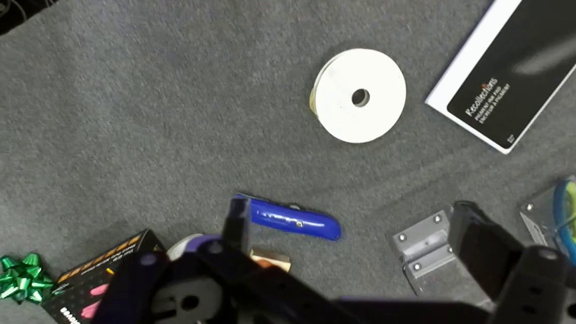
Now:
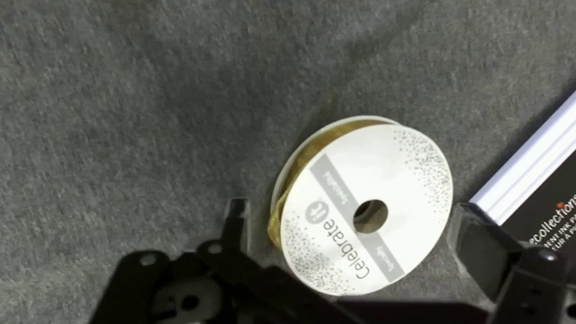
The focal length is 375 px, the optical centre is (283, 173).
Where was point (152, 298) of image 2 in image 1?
on the gripper
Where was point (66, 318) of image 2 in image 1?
[235, 174]
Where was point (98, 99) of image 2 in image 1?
[242, 65]
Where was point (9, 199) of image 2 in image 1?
[209, 116]
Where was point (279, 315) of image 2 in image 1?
on the gripper
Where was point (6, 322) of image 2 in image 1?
[210, 178]
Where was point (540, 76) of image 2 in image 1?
[459, 16]
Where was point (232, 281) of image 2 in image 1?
on the gripper
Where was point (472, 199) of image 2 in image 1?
[433, 90]
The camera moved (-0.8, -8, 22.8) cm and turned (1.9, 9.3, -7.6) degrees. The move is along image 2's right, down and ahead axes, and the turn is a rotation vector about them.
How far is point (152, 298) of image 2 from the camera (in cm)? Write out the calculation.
Match in image 1: it moves with the camera, so can't triangulate
Estimated depth ≈ 9.2 cm
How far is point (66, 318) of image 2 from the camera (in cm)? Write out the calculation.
Match in image 1: (235, 174)
Lens distortion: small
With the camera's turn undone = (235, 174) rotated by (-1.9, -9.3, 7.6) degrees = (171, 176)
Shift in y = 176 − 318 = -142 px
Pixels from centre = 176 − 173 = 3 px
Depth = (focal length × move down − pixels from centre × move ahead) / shift = (375 × (-8) − 3 × 22.8) / (-142) = (-3000 − 68.4) / (-142) = -3068.4 / (-142) = 21.6 cm
